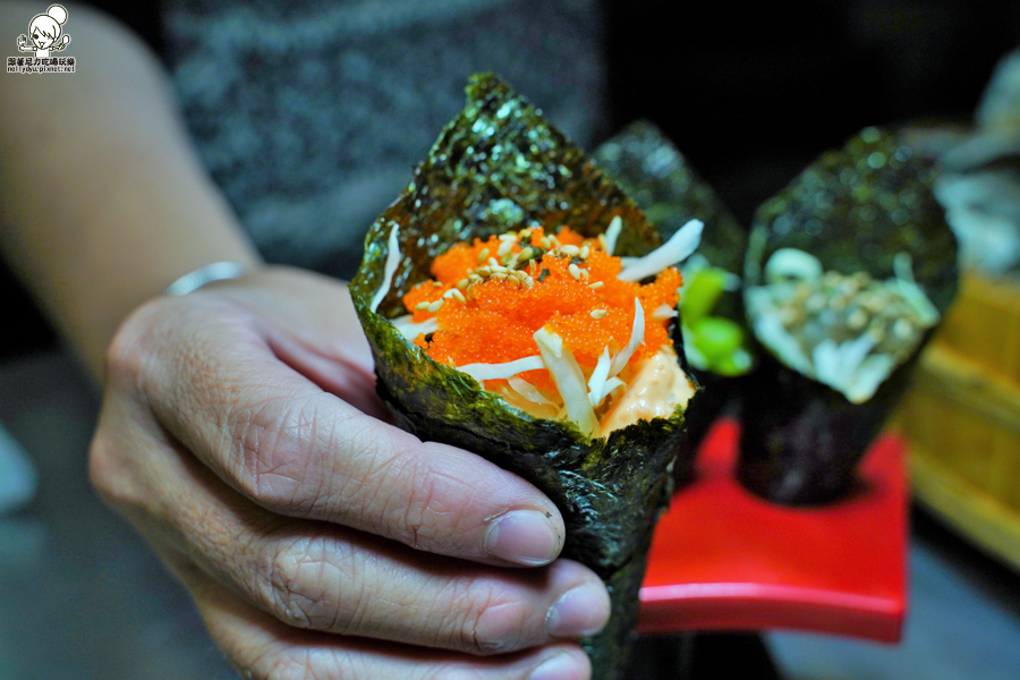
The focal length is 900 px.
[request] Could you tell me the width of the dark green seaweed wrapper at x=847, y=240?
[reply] 65 mm
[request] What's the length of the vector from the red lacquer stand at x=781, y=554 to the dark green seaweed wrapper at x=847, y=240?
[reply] 115 mm
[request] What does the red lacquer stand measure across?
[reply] 74 mm
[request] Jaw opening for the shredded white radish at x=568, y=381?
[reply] 5 mm
